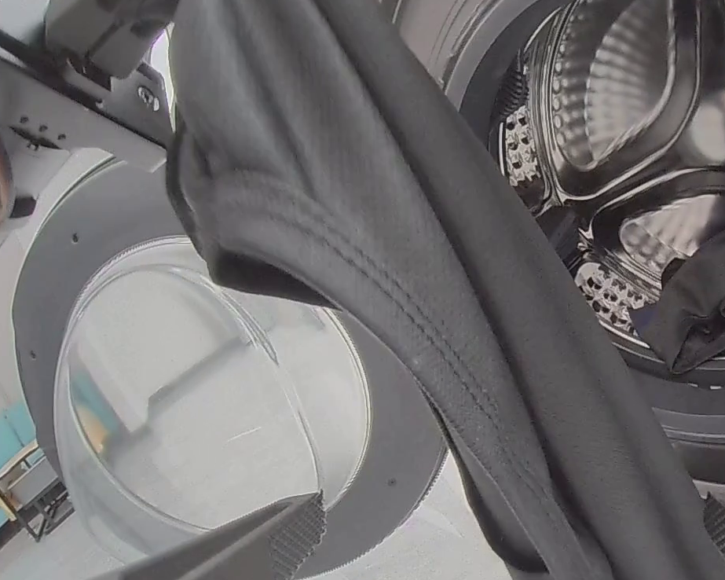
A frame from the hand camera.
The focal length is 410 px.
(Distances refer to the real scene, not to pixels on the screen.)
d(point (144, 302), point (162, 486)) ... 0.186m
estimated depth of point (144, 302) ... 0.338m
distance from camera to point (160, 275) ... 0.335m
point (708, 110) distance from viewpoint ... 0.292m
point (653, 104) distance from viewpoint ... 0.346m
